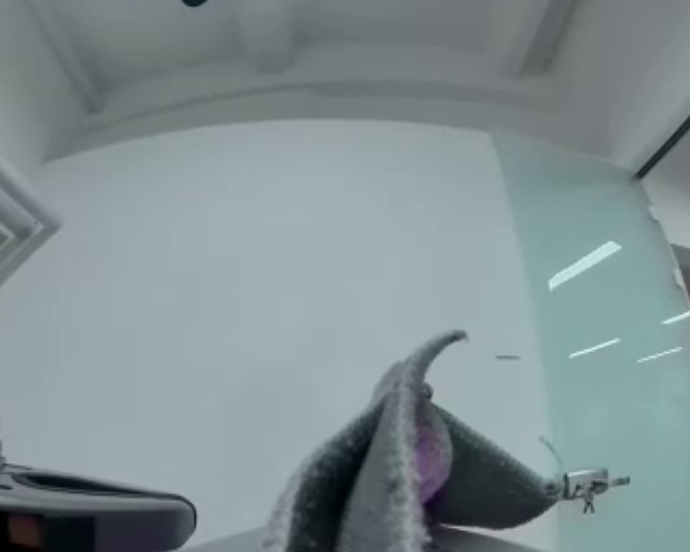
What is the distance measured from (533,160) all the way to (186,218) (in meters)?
1.482

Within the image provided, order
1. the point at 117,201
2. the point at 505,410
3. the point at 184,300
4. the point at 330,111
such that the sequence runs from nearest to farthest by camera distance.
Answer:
the point at 505,410
the point at 184,300
the point at 117,201
the point at 330,111

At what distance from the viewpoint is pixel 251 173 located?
4.306 ft

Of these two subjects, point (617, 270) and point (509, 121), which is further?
point (509, 121)

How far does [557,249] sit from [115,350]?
1667 mm

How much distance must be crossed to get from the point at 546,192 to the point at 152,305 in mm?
1608

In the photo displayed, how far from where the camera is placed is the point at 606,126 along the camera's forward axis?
1.580 m

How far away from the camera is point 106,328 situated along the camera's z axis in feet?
3.367

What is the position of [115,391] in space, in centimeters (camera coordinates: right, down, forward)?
(-78.4, 34.9, 92.4)

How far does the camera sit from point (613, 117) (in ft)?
4.991

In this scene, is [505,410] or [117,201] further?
[117,201]

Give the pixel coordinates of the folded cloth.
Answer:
(350, 548)

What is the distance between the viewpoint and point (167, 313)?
1046 millimetres

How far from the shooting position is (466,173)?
1347mm

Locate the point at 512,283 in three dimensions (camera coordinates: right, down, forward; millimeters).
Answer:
(590, 8, 1093)

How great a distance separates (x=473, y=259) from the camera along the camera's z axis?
3.737ft

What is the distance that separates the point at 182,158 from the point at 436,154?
3.545 feet

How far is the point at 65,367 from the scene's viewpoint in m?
0.963
